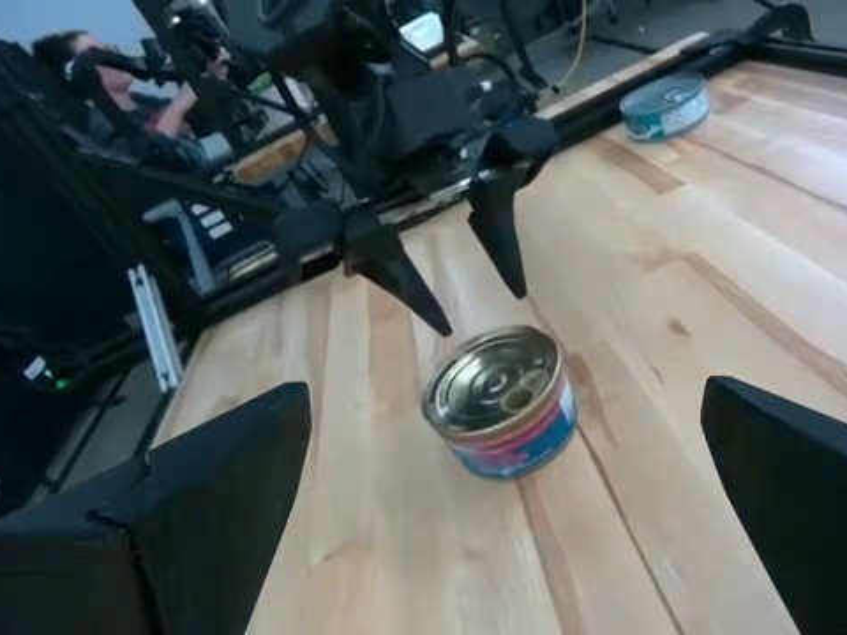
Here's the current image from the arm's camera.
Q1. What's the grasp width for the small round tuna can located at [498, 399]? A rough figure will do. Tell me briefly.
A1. I'd say 8 centimetres.

